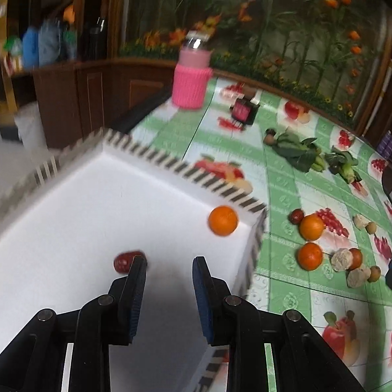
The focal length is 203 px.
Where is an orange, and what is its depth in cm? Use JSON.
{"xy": [222, 220], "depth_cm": 19.7}
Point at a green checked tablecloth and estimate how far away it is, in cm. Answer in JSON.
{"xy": [287, 194], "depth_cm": 27.5}
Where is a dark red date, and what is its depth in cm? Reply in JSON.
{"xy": [124, 261], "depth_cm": 15.7}
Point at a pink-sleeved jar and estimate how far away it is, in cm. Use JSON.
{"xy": [192, 79], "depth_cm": 36.2}
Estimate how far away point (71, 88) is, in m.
1.051
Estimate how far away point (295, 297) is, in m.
0.171
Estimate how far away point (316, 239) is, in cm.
21.3
